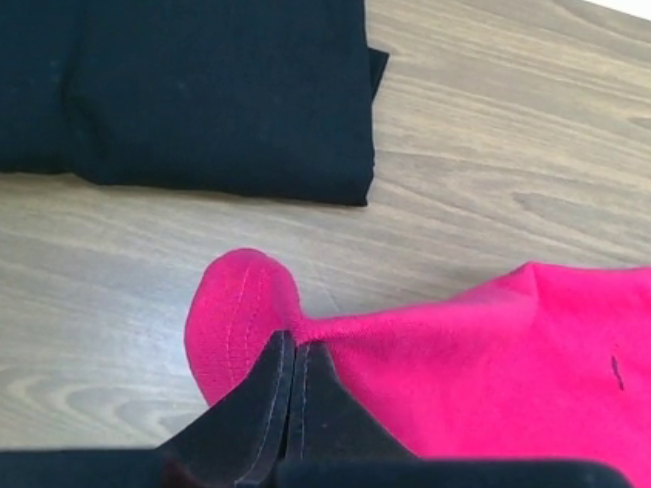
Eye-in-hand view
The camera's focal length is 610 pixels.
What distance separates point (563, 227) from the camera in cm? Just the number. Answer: 35.3
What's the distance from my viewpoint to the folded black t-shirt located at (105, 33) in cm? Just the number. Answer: 29.4
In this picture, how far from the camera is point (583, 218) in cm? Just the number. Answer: 35.6
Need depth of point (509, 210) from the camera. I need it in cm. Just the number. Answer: 35.3
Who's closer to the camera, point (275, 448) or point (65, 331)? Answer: point (275, 448)
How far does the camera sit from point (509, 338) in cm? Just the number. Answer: 30.3
